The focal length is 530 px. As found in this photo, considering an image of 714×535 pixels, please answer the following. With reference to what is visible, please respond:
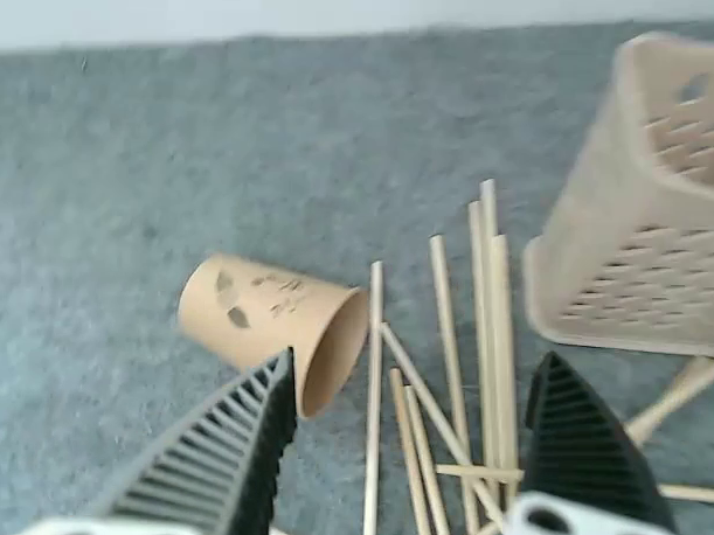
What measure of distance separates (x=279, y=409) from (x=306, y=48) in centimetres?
34.4

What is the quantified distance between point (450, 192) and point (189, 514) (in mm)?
294

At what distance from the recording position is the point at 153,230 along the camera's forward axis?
0.336 meters

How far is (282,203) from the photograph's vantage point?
344 millimetres

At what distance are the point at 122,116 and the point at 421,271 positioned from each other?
0.232 m

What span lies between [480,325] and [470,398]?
0.138 feet

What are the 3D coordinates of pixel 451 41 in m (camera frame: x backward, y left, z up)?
(-0.397, -0.070, 0.167)

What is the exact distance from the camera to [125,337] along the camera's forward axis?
31.3cm

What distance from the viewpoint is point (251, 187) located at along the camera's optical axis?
0.347 m

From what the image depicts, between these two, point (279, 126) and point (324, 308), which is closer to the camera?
point (324, 308)

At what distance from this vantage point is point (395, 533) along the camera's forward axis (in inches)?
10.79

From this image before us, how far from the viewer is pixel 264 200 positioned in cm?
34.4

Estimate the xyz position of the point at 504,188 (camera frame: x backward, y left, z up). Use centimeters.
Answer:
(-34.8, -9.6, 5.1)

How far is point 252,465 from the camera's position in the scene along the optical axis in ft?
0.297

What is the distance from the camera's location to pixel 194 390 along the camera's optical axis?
29.9cm

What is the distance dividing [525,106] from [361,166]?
0.122 metres

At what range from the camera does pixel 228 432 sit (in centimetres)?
9.6

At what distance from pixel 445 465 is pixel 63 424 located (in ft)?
0.699

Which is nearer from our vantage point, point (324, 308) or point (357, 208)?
point (324, 308)

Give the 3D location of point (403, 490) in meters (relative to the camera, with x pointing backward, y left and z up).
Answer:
(-0.280, -0.025, -0.117)
